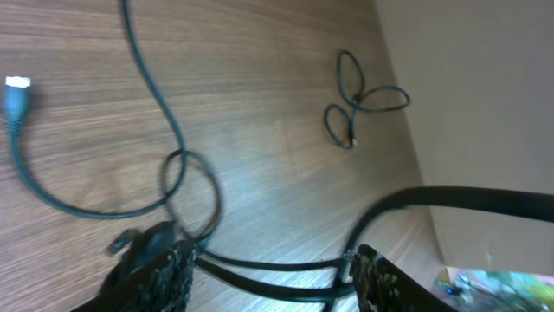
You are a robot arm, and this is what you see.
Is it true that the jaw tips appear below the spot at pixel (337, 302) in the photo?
No.
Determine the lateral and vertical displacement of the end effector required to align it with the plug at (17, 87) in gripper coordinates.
You'd move 21.4 centimeters left and 2.3 centimeters up.
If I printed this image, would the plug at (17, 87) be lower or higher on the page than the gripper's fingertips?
In the image, the plug at (17, 87) appears higher than the gripper's fingertips.
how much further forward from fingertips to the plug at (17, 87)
Looks like 15.9 centimeters.
